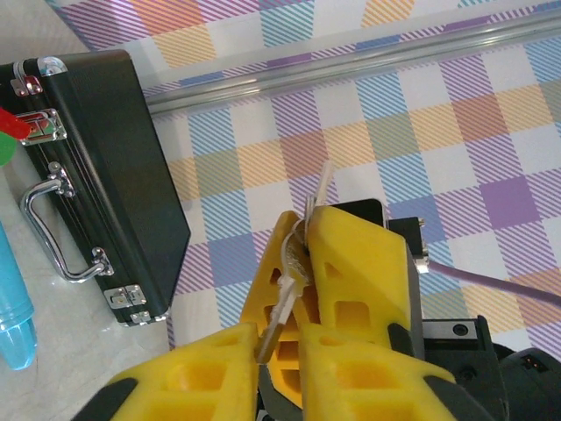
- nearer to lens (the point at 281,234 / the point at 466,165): the point at 281,234
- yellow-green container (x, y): not found
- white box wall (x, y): not in the image
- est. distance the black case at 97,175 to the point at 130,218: 6 cm
